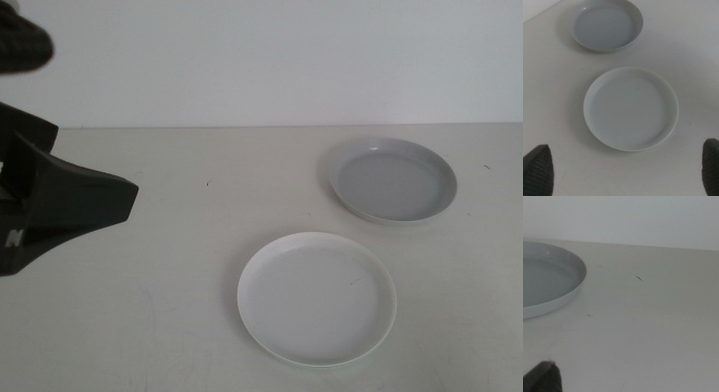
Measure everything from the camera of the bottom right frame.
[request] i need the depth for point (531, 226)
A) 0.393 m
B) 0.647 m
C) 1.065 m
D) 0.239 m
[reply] B) 0.647 m
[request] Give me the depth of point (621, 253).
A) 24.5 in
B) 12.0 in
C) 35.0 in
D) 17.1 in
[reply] A) 24.5 in
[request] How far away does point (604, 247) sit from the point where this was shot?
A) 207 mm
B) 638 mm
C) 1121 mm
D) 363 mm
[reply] B) 638 mm
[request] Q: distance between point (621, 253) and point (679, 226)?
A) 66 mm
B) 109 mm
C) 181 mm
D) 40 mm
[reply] B) 109 mm
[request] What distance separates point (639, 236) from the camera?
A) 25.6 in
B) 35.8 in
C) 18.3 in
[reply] A) 25.6 in
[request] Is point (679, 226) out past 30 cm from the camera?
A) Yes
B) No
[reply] A) Yes
